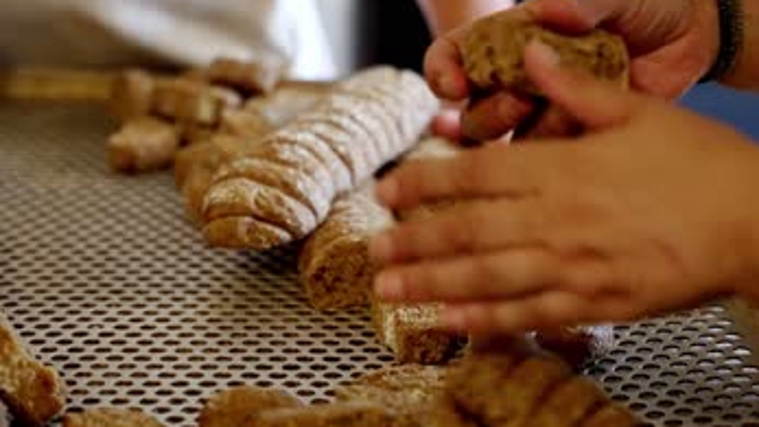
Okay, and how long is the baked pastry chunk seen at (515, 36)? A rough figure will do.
6 centimeters.
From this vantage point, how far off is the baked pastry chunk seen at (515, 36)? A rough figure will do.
81 centimeters.
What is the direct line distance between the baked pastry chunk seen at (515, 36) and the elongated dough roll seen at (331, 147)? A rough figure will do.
18 centimeters.
